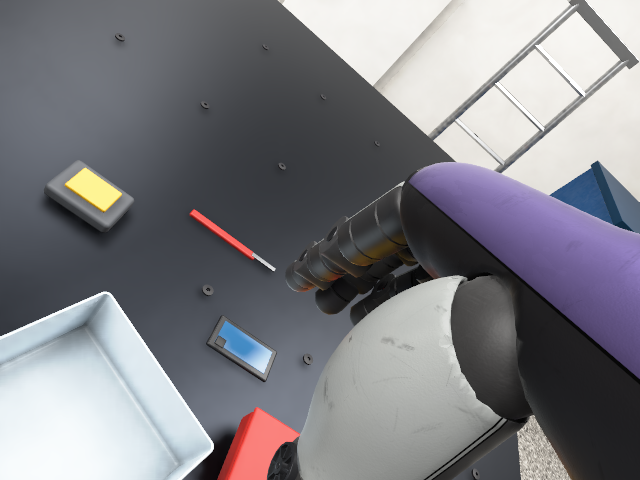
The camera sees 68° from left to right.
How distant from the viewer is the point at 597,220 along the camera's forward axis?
0.410 feet

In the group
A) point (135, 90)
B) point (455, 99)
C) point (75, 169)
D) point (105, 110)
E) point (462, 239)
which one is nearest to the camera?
point (462, 239)

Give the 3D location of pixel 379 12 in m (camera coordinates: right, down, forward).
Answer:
(0.405, -1.548, 3.227)

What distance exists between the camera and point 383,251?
25.2 cm

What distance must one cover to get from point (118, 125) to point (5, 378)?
545 mm

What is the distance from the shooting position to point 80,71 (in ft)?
3.24

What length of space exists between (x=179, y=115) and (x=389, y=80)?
8.964 ft

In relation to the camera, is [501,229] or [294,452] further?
[294,452]

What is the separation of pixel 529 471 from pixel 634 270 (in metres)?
2.99

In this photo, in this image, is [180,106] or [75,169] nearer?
[75,169]

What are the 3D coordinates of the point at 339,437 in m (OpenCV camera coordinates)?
(0.006, 0.058, 0.138)

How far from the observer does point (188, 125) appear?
110.1 centimetres

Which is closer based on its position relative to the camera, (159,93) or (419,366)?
(419,366)

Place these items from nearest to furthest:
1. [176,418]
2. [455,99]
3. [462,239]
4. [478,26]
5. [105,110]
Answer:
[462,239] → [176,418] → [105,110] → [478,26] → [455,99]

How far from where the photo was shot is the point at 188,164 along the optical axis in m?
1.03

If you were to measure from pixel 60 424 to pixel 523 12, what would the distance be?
136.37 inches

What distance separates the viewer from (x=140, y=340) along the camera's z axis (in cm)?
64.3

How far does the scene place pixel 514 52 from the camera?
3.27 metres

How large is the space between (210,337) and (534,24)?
10.617 ft

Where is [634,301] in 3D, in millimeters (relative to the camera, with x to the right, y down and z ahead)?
(62, 12, 93)

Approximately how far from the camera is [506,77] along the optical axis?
133.25 inches

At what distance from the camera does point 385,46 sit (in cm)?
335.5

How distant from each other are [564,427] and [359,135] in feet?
5.10
